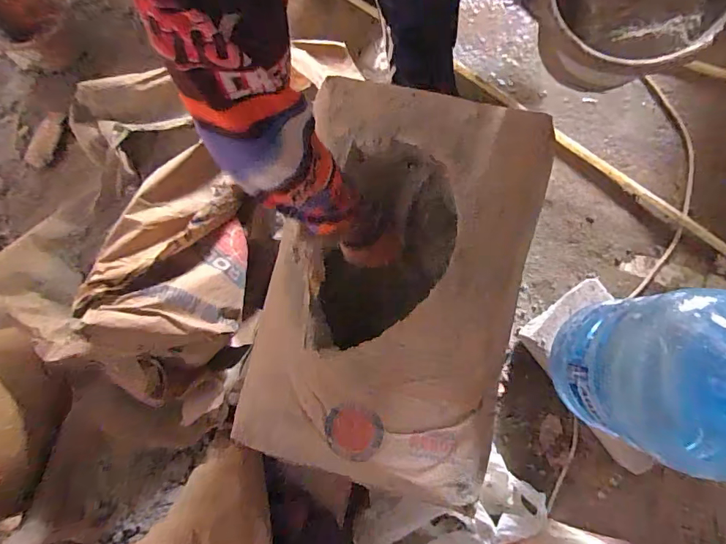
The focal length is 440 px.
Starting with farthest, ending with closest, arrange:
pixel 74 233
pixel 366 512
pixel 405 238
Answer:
1. pixel 366 512
2. pixel 74 233
3. pixel 405 238

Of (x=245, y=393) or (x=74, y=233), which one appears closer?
(x=245, y=393)

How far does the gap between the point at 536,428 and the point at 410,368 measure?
620mm

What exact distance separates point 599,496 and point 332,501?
607 millimetres

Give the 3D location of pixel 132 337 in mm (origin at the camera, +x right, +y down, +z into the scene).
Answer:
(-353, 100, 679)

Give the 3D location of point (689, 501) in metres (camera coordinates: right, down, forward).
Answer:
(0.751, 0.529, 1.021)

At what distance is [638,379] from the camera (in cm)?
63.9

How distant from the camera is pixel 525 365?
1.115 m

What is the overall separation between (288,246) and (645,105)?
1.034 meters

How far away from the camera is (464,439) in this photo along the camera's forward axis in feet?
1.991

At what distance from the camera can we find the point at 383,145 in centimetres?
65.7

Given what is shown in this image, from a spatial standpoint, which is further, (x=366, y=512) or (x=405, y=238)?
(x=366, y=512)

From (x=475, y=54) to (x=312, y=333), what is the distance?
39.02 inches

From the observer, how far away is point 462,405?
0.606 metres

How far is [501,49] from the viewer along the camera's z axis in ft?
3.996

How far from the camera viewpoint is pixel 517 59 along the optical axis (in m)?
1.199

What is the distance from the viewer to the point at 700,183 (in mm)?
1089

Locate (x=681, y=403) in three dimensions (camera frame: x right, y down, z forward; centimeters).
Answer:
(42.8, 17.7, 59.7)

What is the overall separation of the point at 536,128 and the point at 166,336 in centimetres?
65.4

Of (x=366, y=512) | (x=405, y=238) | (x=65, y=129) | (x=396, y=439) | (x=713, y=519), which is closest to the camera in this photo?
(x=396, y=439)

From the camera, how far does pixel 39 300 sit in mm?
781

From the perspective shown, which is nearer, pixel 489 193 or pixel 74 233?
pixel 489 193

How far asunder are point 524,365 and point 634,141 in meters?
0.635
